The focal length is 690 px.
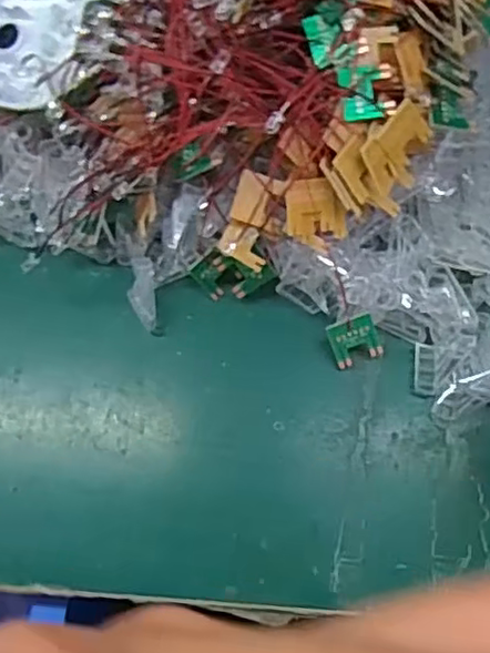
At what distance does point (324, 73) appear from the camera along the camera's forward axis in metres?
0.326

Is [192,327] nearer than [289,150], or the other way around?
[289,150]

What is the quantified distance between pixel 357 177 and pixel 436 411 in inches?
5.05

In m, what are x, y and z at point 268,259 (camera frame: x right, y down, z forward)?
(0.013, -0.034, 0.363)

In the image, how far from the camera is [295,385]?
14.54 inches

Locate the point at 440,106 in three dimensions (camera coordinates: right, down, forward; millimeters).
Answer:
(97, -107, 347)

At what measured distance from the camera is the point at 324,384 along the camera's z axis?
369 millimetres

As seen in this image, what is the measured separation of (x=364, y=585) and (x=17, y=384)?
212 millimetres

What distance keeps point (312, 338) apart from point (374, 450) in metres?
0.069

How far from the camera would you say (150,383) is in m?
0.372

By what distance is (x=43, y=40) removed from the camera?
37.9cm

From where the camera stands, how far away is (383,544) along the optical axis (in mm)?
343

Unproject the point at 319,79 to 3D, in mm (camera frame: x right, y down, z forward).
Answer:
(35, -112, 327)

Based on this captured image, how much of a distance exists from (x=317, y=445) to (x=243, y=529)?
5.9 centimetres

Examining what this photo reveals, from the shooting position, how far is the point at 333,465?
355 mm

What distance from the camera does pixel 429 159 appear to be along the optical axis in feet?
1.217

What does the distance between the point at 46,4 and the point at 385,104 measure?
18.8cm

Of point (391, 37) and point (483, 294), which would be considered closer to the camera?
point (391, 37)

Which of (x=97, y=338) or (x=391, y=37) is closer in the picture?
(x=391, y=37)

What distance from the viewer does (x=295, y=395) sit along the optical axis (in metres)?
0.368

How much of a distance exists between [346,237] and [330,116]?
0.059m
